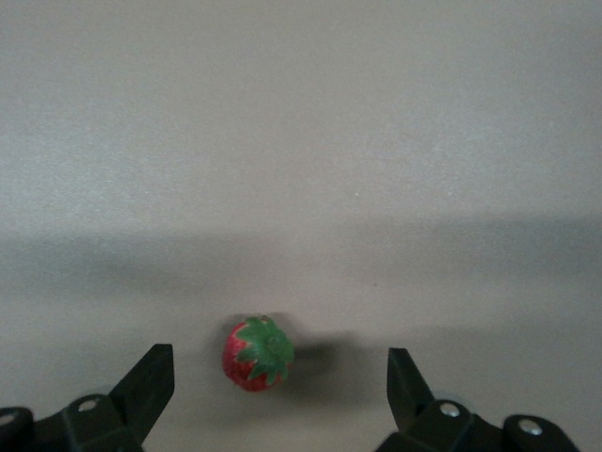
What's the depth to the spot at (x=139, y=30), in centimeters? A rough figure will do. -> 17 cm
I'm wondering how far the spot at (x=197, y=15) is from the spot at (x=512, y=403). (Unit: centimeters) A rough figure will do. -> 24 cm
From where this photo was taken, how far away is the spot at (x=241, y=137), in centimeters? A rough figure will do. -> 17 cm
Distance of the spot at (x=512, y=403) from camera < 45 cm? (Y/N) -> Y
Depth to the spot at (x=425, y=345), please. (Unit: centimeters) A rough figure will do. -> 18 cm
